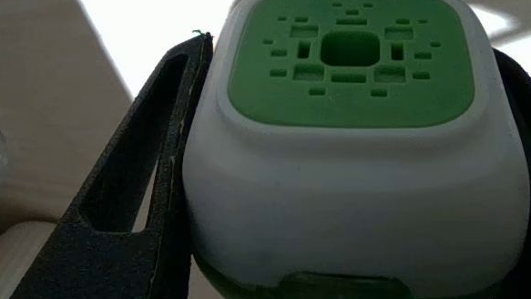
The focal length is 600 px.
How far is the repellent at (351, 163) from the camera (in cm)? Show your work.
True size ~ 5.1 cm
Edges: (203, 272), (493, 61)
Apparent size = sqrt((493 - 203)**2 + (272 - 61)**2) = 359 px
Depth = focal length * true size / apparent size = 600 * 5.1 / 359 = 8.5 cm
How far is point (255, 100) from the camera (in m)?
0.082
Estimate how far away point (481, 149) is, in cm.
7.7
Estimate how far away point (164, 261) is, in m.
0.075
